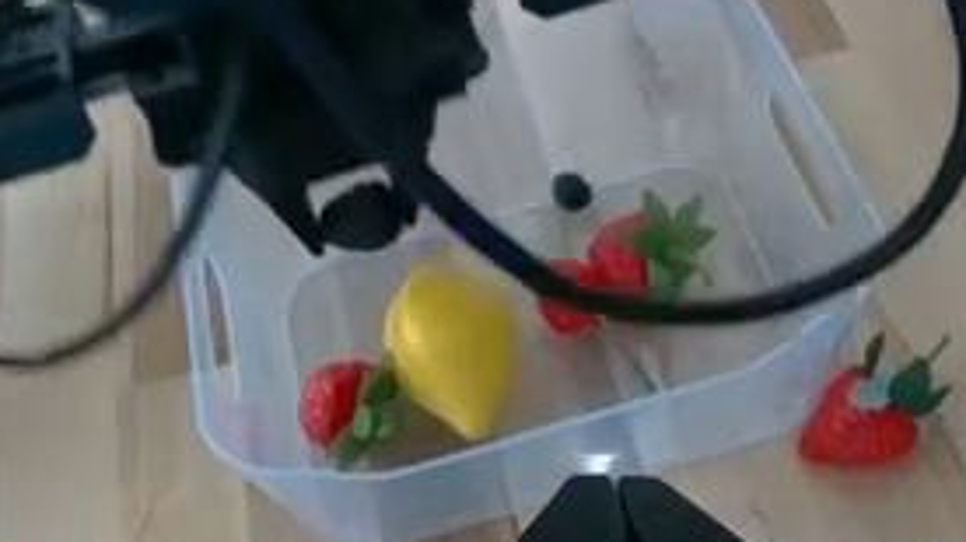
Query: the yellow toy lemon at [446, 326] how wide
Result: 4.5 cm wide.
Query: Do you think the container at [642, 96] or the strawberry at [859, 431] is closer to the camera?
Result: Closer: the strawberry
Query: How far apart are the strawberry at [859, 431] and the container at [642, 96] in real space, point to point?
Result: About 16.8 cm apart.
